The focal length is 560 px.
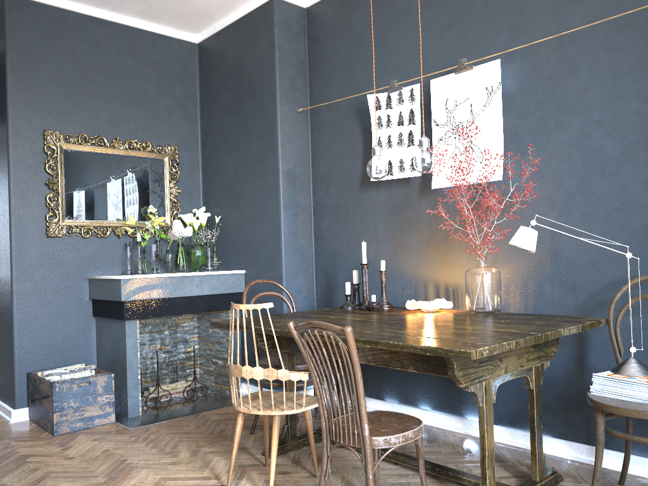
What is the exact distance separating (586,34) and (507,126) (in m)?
0.57

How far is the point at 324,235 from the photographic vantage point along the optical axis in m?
4.15

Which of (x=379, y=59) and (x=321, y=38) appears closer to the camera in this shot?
(x=379, y=59)

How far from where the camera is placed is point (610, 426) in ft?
8.78

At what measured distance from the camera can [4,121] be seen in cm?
393

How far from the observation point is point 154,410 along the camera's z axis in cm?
398

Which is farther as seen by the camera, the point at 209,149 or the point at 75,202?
the point at 209,149

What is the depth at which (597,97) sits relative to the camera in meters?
2.70

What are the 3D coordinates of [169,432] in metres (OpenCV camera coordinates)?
(-0.95, 1.11, 3.46)

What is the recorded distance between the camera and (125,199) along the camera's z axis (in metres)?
4.38

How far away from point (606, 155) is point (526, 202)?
45 centimetres

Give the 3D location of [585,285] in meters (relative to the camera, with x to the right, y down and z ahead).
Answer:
(1.28, 0.16, 2.75)

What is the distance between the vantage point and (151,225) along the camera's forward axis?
14.6 feet

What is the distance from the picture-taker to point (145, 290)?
3.86 metres

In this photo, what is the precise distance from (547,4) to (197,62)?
9.95 feet

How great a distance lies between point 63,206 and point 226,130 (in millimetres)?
1372

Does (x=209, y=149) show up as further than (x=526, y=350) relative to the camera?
Yes

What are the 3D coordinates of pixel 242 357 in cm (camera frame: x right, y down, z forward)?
(-64, 83, 444)

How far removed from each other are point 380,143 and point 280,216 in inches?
36.5

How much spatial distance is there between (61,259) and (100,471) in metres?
1.79

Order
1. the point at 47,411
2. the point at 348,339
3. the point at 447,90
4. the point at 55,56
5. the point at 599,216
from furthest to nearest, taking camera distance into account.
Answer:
the point at 55,56, the point at 47,411, the point at 447,90, the point at 599,216, the point at 348,339

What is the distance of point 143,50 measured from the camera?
4550 mm

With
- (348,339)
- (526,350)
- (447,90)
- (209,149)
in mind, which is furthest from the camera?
(209,149)
